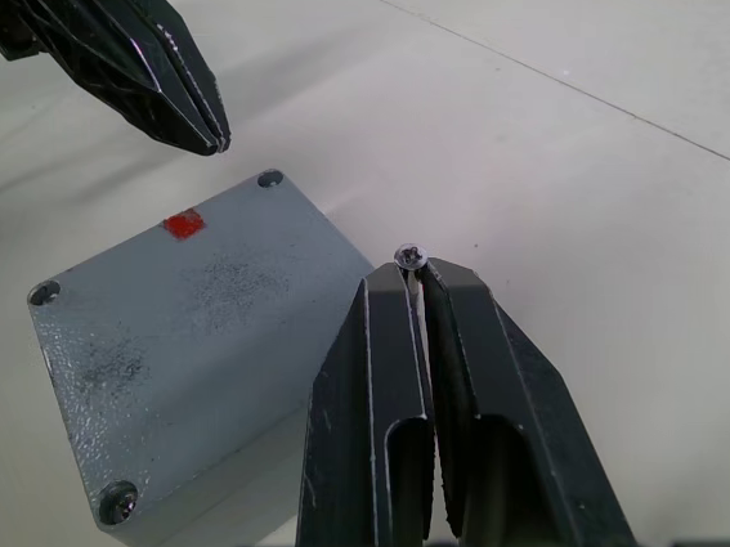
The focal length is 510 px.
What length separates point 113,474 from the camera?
3.70 inches

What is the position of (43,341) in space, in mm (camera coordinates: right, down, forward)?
(-72, 15, 113)

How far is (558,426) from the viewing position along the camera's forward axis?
0.204 feet

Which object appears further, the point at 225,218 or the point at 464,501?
the point at 225,218

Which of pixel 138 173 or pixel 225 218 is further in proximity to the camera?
pixel 138 173

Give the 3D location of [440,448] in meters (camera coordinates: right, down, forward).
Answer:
(0.011, 0.026, 0.075)

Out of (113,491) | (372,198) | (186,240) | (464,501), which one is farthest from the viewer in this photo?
(372,198)

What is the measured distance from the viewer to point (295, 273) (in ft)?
0.405

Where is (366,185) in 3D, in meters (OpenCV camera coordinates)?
(0.001, -0.038, 0.220)

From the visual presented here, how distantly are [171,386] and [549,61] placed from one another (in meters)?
0.273

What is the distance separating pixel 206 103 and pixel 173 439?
80mm

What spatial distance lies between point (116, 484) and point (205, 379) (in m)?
0.025

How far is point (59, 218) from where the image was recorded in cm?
22.0

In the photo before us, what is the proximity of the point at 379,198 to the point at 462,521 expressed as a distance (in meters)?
0.159

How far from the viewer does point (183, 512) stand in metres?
0.100

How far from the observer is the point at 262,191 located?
14.2cm

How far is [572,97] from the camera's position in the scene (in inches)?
10.27

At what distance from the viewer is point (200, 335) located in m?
0.114

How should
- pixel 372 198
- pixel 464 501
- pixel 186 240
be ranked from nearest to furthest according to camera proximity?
pixel 464 501 < pixel 186 240 < pixel 372 198

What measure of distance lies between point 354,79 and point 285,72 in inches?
1.63

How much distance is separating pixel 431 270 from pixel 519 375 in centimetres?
3.3

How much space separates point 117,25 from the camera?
4.64 inches

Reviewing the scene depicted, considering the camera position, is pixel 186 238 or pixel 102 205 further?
pixel 102 205
